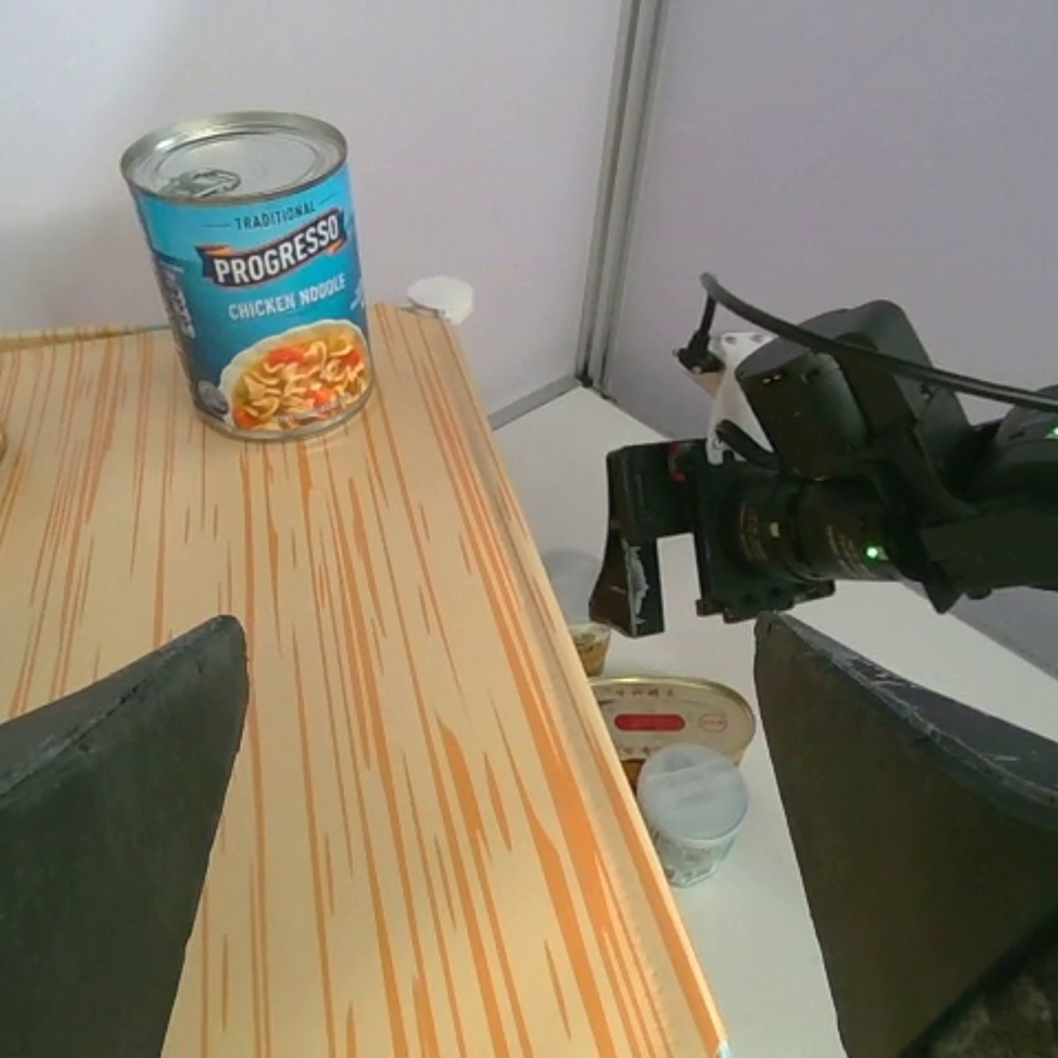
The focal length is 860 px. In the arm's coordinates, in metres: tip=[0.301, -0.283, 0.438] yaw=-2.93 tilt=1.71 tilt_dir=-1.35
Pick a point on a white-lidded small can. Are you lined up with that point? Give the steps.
White-lidded small can: pixel (693, 799)
Where the gripper would land if lowered vertically: (478, 917)
Offset right in the image: about 0.136 m
Offset up in the image: about 0.185 m
Image right, in the arm's axes = (cos(yaw), sin(yaw)) = (cos(-2.93), sin(-2.93)) = (-0.978, -0.210)
Image up, in the arm's axes = (-sin(yaw), cos(yaw)) = (0.210, -0.978)
Move = offset right * image right + offset up * image up = 0.136 * (-0.978, -0.210) + 0.185 * (0.210, -0.978) = (-0.094, -0.209) m
Goal = tip + move = (0.301, -0.283) + (-0.094, -0.209) = (0.207, -0.492) m
Distance to move = sqrt((-0.094)^2 + (-0.209)^2) = 0.229 m
Lined up (within 0.02 m)? 0.229 >= 0.02, so no
